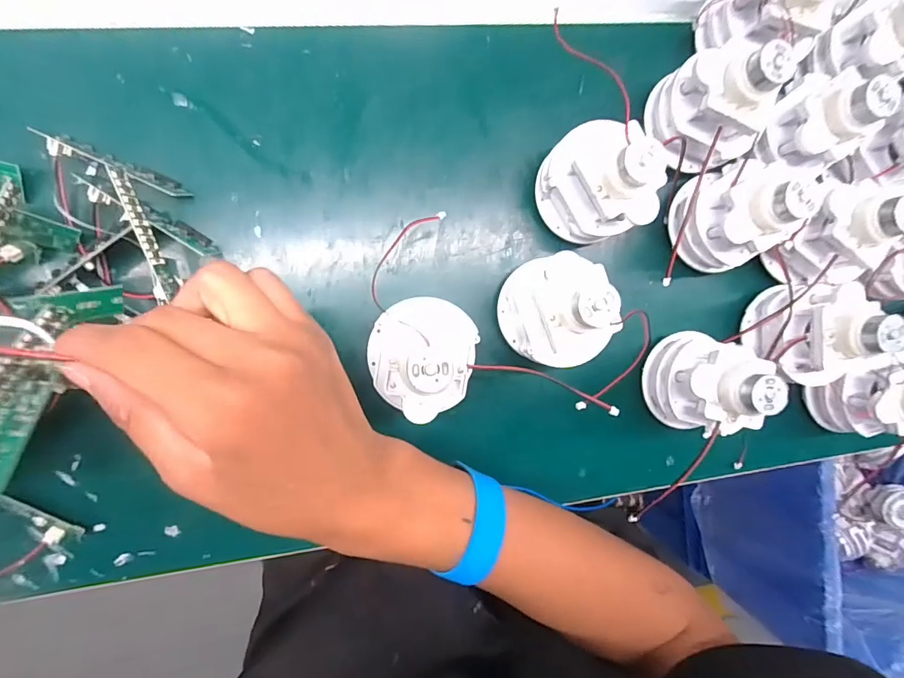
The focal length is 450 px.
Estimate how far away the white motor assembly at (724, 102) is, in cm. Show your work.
Edges: (657, 140), (792, 47)
Physical size ≈ 10.4 cm
Size in the image = √((792 - 657)² + (140 - 47)²) = 164 px
Depth = focal length · physical size / size in the image = 450 · 10.4 / 164 = 28.5 cm
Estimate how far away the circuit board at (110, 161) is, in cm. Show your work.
Edges: (27, 130), (193, 196)
Physical size ≈ 10.7 cm
Size in the image = √((193 - 27)² + (196 - 130)²) = 179 px
Depth = focal length · physical size / size in the image = 450 · 10.7 / 179 = 26.9 cm
